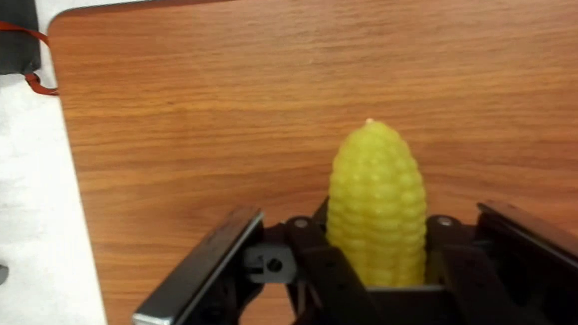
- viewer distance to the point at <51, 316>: 120 cm
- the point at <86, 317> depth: 119 cm
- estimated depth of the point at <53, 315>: 120 cm
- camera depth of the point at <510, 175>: 23 cm
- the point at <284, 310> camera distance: 12 cm
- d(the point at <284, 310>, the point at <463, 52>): 18 cm
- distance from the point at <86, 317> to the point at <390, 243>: 137 cm
